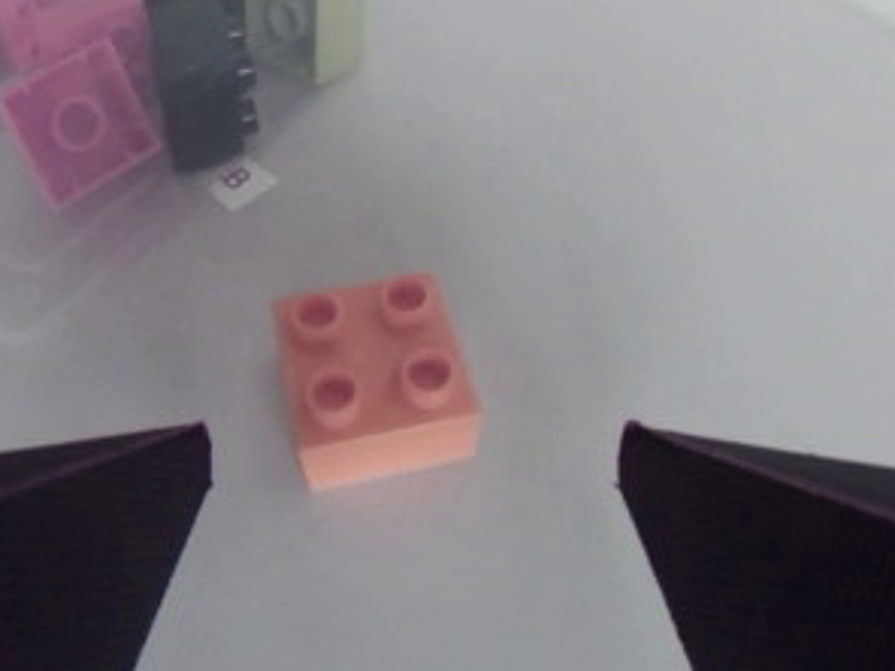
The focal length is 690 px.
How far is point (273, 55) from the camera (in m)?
0.179
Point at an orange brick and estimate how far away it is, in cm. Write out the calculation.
Pixel: (367, 379)
Endpoints: (357, 285), (395, 471)
Size in the image = √((395 - 357)² + (471 - 285)²) = 190 px
Real size ≈ 3.5 cm
Distance from the camera = focal length × real size / size in the image = 690 × 3.5 / 190 = 12.7 cm
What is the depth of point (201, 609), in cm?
10.6
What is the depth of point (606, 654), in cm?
10.3
